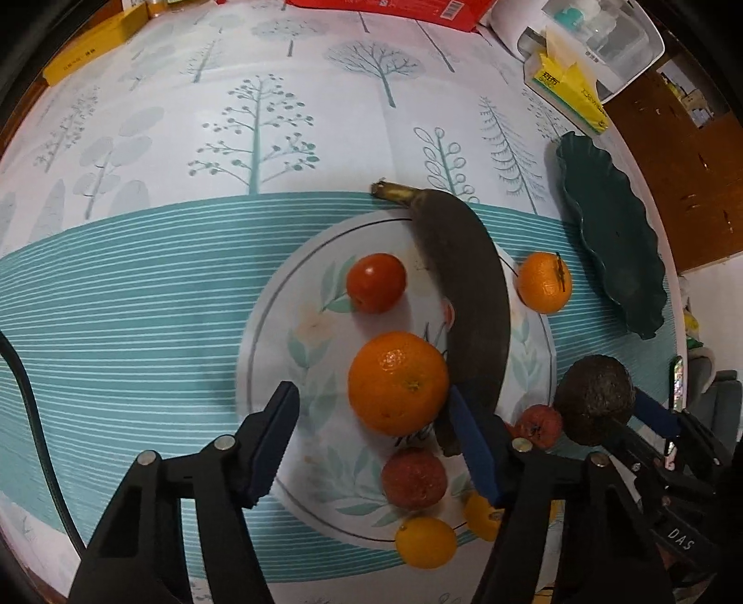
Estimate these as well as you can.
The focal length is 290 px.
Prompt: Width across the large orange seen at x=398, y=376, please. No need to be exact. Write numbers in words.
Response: Four centimetres

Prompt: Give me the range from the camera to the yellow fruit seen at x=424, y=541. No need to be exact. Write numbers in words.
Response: Eleven centimetres

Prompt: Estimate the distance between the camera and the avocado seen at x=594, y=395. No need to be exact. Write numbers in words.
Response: Twelve centimetres

